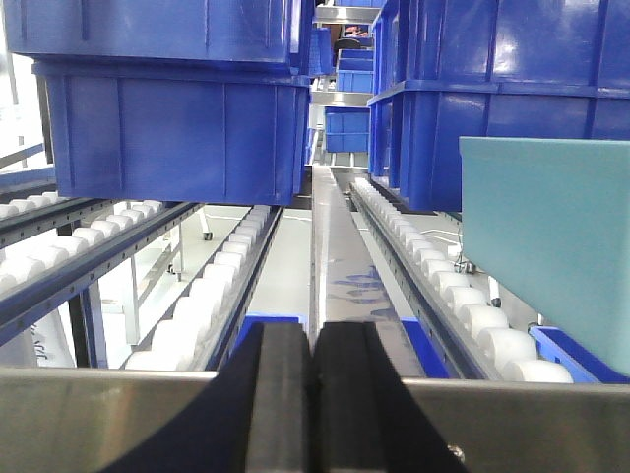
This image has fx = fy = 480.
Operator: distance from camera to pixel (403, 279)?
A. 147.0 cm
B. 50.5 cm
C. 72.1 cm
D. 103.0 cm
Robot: B
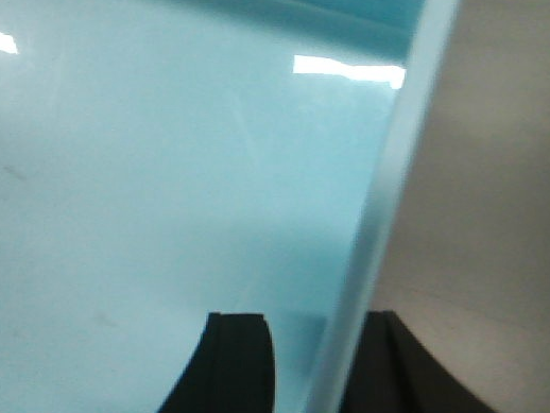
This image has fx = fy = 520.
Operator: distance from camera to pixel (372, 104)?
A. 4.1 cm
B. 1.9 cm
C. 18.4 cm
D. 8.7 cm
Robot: C
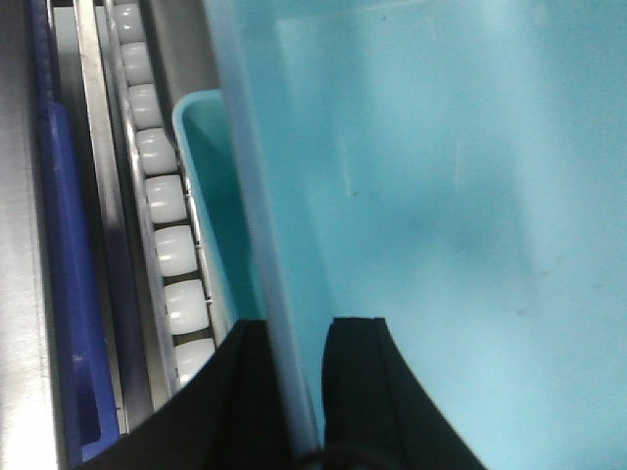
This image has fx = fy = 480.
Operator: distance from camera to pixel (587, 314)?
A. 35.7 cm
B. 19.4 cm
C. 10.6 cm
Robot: B
